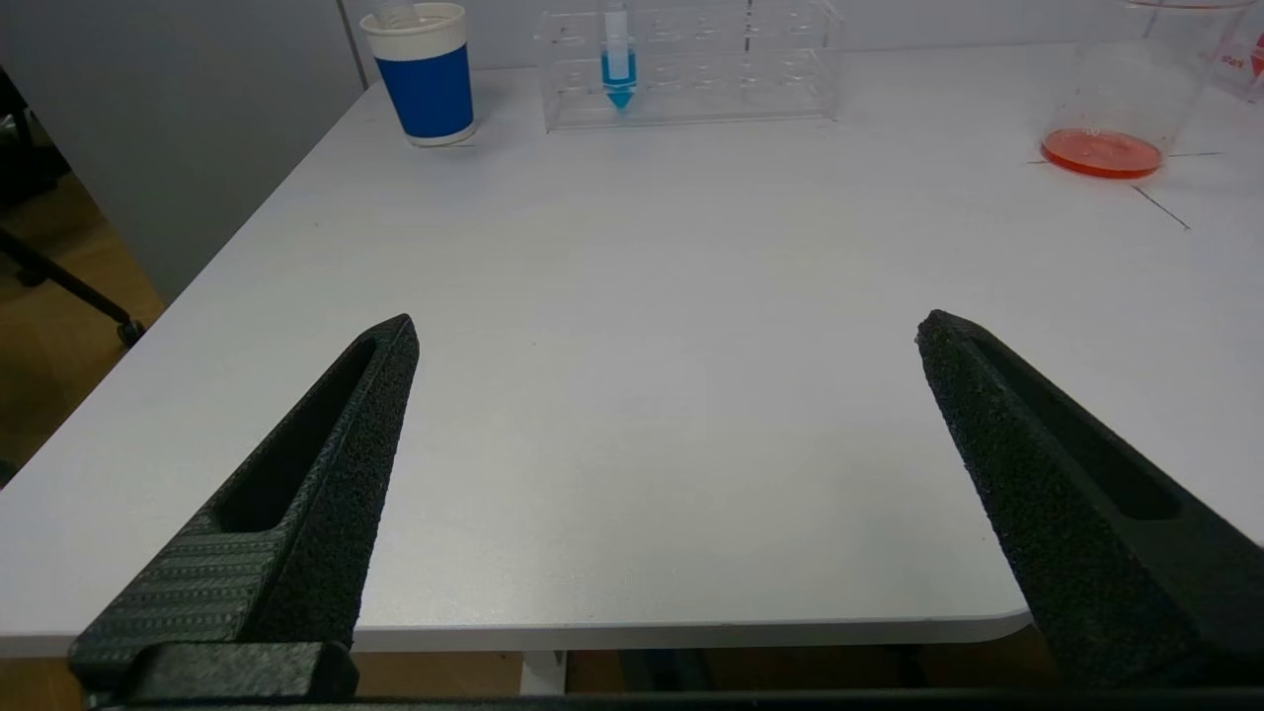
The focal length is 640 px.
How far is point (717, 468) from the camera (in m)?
0.261
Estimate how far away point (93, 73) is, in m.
0.759
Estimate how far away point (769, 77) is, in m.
0.569
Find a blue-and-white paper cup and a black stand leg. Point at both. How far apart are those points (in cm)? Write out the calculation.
Blue-and-white paper cup: pixel (419, 52), depth ≈ 46.4 cm
Black stand leg: pixel (37, 265), depth ≈ 153.6 cm
Difference in the image plane ≈ 128.1 cm
Depth difference = 153.6 - 46.4 = 107.2 cm
Distance = √(difference in the image plane² + depth difference²) = √(128.1² + 107.2²) = 167.0 cm
